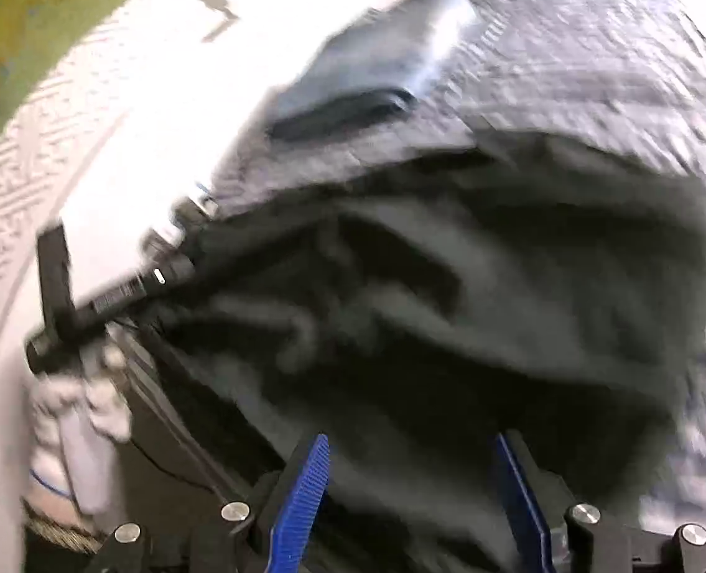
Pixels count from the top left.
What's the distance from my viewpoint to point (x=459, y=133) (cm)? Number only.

31.3

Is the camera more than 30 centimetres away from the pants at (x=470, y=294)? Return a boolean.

False

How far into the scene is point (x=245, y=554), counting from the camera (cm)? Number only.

6.2

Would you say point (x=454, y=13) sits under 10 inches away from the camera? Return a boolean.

False

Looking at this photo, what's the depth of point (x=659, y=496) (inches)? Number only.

4.2

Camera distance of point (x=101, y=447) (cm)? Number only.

24.9

